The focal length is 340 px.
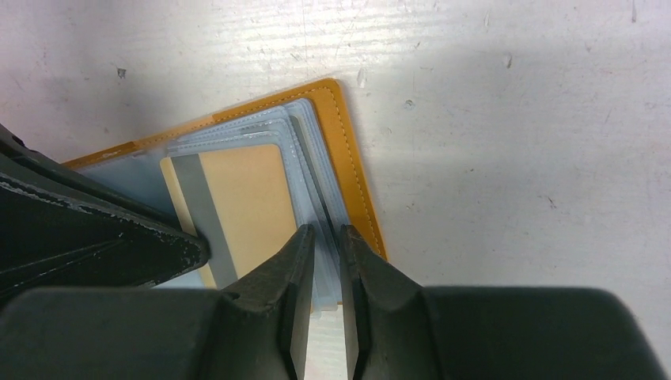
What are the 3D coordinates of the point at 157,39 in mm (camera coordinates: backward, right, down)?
(-150, -78, -66)

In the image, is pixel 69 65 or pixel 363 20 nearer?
pixel 363 20

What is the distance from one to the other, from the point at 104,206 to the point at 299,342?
0.09m

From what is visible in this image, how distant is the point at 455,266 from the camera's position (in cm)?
15.4

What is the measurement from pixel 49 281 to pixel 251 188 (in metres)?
0.08

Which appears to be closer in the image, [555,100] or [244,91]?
[555,100]

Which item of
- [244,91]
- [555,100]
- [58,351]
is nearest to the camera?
[58,351]

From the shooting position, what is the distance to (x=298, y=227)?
15.0 cm

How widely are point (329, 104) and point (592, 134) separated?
0.10 metres

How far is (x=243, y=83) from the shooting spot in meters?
0.15

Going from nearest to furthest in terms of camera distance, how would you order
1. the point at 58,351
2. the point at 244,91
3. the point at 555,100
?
the point at 58,351 → the point at 555,100 → the point at 244,91

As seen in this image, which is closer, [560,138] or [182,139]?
[560,138]

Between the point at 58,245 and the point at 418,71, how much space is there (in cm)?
14.9

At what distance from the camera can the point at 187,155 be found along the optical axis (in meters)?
0.15

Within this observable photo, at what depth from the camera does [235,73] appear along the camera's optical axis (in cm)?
14.7

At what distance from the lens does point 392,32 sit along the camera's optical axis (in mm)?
129

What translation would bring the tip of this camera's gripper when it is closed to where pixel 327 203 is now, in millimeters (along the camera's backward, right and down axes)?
(1, 1, -12)

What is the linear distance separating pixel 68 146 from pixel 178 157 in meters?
0.07

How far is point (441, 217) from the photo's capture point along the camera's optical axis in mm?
148

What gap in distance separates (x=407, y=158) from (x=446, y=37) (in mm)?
48

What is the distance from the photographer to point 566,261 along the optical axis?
0.14 meters

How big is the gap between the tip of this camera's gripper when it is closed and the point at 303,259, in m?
0.04

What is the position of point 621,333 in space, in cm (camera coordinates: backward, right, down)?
(-3.1, 2.7, 1.3)

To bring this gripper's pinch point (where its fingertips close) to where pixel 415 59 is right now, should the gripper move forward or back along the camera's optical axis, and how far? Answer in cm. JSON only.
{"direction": "back", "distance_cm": 1.9}

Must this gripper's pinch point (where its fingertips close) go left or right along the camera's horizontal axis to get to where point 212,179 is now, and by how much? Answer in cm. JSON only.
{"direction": "left", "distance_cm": 5.1}

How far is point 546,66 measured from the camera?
0.400ft

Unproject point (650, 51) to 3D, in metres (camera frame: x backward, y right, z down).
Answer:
(-0.114, 0.107, -0.046)
